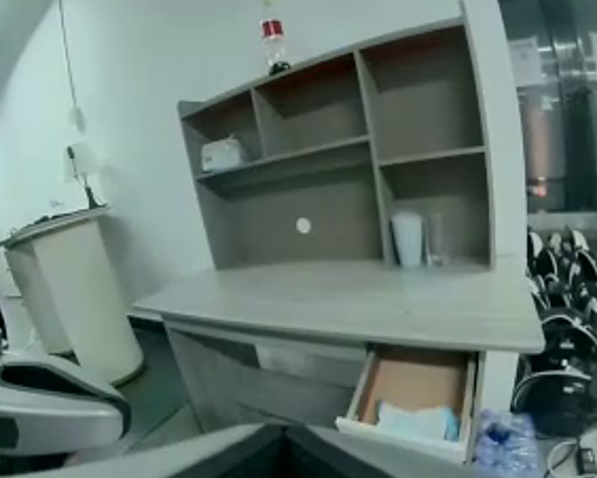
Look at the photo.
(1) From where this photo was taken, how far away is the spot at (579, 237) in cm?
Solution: 165.3 cm
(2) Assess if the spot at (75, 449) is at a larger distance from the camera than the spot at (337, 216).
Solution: No
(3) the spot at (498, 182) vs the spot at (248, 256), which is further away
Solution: The spot at (248, 256)
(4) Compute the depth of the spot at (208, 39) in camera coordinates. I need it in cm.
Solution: 103.0 cm
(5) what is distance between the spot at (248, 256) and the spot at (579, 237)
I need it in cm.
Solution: 200.8 cm
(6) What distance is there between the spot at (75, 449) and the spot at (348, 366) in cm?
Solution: 101.4 cm
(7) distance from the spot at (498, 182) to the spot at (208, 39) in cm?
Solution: 104.0 cm
